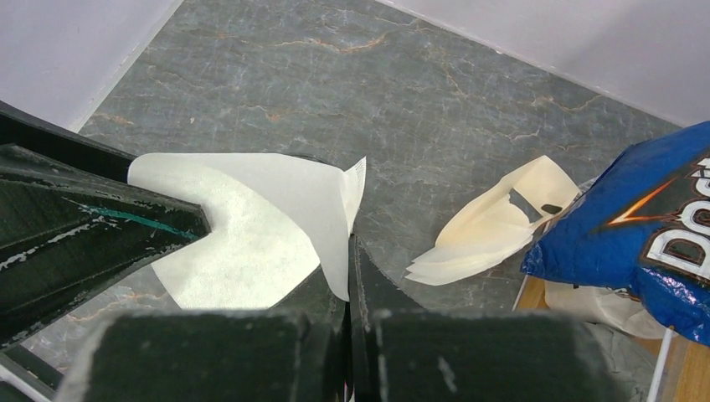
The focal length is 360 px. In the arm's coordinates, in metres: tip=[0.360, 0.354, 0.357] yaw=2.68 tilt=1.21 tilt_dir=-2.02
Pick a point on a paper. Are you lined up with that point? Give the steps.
Paper: at (489, 230)
Where the gripper would land if lowered straight down: (362, 297)
Error right in the image: about 0.150 m
Error up in the image: about 0.070 m
Image right, in the arm's axes = (cos(yaw), sin(yaw)) = (cos(2.68), sin(2.68)) = (-0.895, 0.445)
Image up, in the arm's axes = (-sin(yaw), cos(yaw)) = (-0.445, -0.895)
Move = error right * image right + error up * image up = 0.150 * (-0.895, 0.445) + 0.070 * (-0.445, -0.895) = (-0.165, 0.004) m
Target = tip + move = (0.360, 0.354) + (-0.165, 0.004) = (0.195, 0.358) m
Length of the move = sqrt((-0.165)^2 + 0.004^2) = 0.165 m
Lined up (within 0.02 m)? 0.165 >= 0.02, so no
